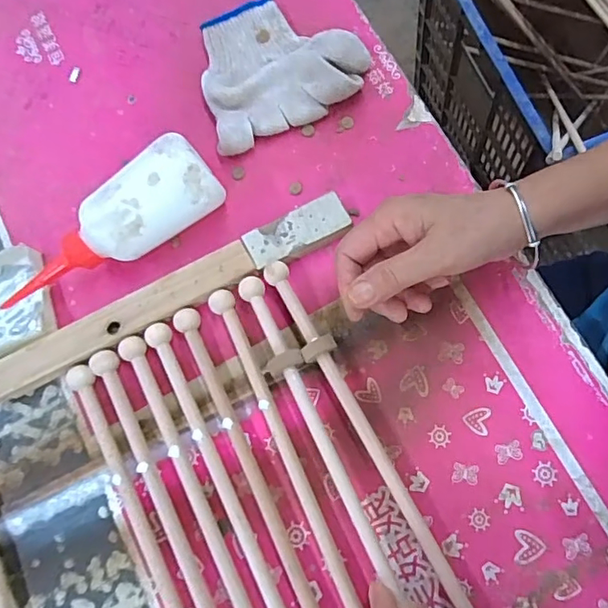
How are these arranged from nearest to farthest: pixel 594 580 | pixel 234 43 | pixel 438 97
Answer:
pixel 594 580
pixel 234 43
pixel 438 97

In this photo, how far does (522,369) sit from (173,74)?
1.273 feet

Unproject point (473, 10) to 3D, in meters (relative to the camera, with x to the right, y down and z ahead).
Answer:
(0.254, -0.433, 0.714)

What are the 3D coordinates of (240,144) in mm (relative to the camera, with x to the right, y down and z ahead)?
(-47, -131, 428)

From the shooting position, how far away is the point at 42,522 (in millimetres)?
400

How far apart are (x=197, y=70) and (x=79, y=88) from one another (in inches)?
4.10

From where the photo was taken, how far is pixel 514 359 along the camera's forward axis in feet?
1.21

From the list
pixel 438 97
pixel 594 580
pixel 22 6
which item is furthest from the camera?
pixel 438 97

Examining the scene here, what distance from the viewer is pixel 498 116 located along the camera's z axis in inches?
30.93

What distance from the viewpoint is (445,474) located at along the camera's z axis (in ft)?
1.18

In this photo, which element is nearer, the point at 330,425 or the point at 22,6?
the point at 330,425

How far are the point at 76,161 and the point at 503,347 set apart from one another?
38.2 centimetres

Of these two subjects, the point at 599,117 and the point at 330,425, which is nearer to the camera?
the point at 330,425

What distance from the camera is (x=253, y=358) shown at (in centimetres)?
40.0

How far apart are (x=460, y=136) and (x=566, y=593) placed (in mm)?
829

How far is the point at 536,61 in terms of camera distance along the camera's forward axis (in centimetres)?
94.3

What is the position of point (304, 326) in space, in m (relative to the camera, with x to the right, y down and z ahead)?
(0.005, 0.015, 0.382)

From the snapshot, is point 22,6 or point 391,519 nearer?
point 391,519

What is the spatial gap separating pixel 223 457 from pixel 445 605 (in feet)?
0.60

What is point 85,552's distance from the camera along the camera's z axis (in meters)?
0.39

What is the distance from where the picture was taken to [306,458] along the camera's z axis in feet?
1.24

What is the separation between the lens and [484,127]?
2.770 ft

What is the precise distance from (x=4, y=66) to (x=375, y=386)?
434 millimetres
